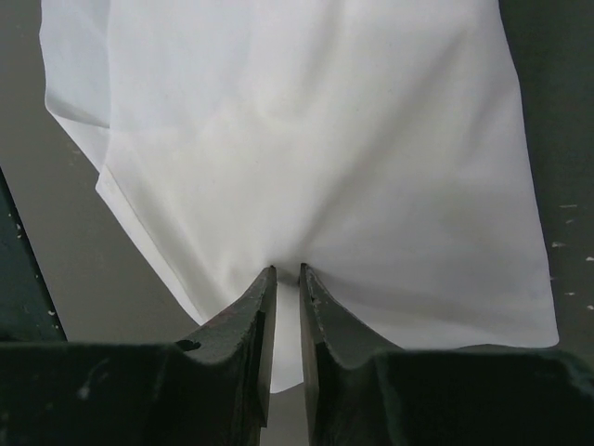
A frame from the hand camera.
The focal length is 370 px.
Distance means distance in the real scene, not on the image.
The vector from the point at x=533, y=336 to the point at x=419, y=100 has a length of 10.0cm.
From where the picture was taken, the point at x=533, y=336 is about 13.7cm away.
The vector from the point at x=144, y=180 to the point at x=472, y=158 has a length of 12.6cm.
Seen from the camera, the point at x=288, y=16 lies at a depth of 11.0cm.
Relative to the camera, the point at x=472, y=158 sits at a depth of 11.4cm.
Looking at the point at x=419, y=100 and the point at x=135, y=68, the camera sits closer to the point at x=419, y=100.
